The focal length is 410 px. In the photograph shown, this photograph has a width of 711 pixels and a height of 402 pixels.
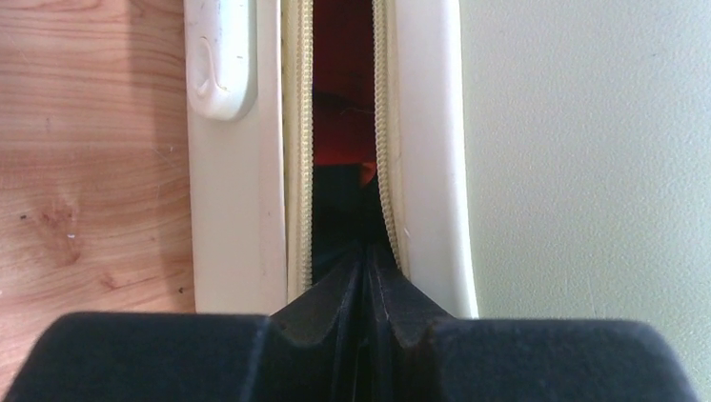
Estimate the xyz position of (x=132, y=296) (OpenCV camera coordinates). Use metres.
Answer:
(-0.105, 0.045, 0.195)

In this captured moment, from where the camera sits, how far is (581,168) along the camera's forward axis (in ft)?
0.275

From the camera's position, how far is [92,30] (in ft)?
0.583

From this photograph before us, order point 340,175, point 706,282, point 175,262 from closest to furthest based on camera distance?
point 706,282
point 340,175
point 175,262

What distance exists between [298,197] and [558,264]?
0.066 metres

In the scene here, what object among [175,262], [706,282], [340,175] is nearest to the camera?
[706,282]

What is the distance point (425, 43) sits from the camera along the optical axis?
0.312 ft

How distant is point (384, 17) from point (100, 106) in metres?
0.144

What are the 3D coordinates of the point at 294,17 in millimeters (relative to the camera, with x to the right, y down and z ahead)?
(-17, -52, 115)

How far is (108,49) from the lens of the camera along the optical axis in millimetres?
183

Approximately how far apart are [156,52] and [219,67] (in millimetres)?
90

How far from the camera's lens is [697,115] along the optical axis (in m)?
0.077

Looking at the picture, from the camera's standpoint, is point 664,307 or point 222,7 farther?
point 222,7

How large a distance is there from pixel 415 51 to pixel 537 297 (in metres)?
0.063

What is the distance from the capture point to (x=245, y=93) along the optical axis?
13.5 centimetres

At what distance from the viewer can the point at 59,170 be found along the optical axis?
0.558ft

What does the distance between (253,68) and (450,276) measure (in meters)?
0.090

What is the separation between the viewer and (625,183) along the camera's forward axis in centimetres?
8.1

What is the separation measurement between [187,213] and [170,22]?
97 mm

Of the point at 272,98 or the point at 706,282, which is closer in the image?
the point at 706,282

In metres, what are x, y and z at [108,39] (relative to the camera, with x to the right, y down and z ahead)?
(-0.110, -0.072, 0.182)

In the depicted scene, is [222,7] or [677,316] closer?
[677,316]

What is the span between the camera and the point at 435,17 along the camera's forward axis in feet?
0.308
